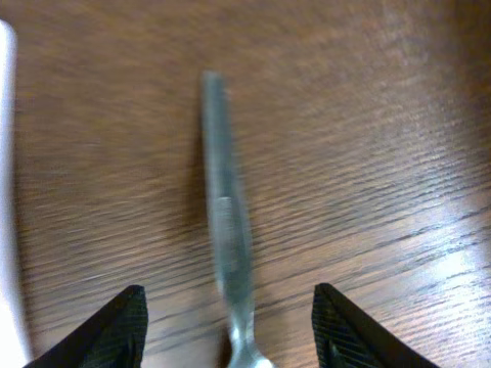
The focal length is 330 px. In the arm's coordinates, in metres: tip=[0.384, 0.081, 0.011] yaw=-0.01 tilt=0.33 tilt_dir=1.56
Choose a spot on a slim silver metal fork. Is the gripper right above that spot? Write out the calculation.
Slim silver metal fork: pixel (225, 203)
Going straight down, the gripper lands at: (230, 272)
Gap right in the image ~ -0.001 m
Gap up in the image ~ 0.024 m
Image right, in the arm's axes = (cos(yaw), sin(yaw)) = (cos(-0.01), sin(-0.01)) = (1.000, -0.010)
Image up, in the arm's axes = (-sin(yaw), cos(yaw)) = (0.010, 1.000)
Move = gap right * image right + gap up * image up = -0.001 * (1.000, -0.010) + 0.024 * (0.010, 1.000) = (-0.001, 0.024) m
New position = tip + move = (0.384, 0.081) + (-0.001, 0.024) = (0.383, 0.105) m
Length of the move = sqrt((-0.001)**2 + 0.024**2) = 0.024 m
Lined up (within 0.02 m)? 0.024 >= 0.02, so no
